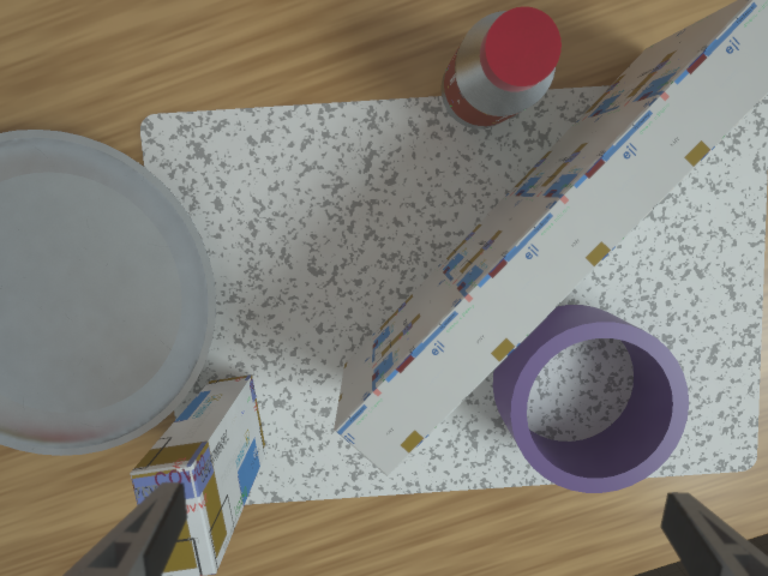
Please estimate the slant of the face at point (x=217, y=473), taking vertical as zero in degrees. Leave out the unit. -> 0
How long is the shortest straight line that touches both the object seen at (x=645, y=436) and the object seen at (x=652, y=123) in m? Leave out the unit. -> 0.03
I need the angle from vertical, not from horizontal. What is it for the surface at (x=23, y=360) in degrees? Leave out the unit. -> 90
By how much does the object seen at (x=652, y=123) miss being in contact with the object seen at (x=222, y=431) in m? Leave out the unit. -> 0.05
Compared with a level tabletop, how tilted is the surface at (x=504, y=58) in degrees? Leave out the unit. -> 0
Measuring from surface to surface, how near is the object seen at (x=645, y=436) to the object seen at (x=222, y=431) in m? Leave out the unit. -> 0.14
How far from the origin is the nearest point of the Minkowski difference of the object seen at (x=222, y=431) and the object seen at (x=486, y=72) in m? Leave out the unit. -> 0.19
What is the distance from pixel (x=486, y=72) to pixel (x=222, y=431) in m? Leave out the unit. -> 0.20
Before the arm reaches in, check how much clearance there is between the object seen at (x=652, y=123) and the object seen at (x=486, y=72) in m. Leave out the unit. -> 0.03
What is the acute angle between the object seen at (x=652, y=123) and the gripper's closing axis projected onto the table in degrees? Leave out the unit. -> 48
